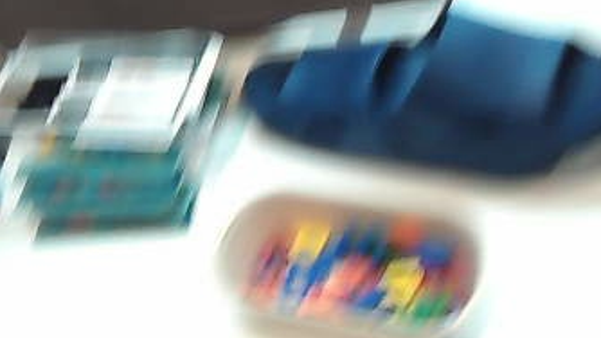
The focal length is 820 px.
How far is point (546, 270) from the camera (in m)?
0.578
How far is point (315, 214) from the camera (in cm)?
60.7
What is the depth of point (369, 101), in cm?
62.5
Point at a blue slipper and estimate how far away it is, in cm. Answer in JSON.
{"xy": [481, 97], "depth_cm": 57.9}
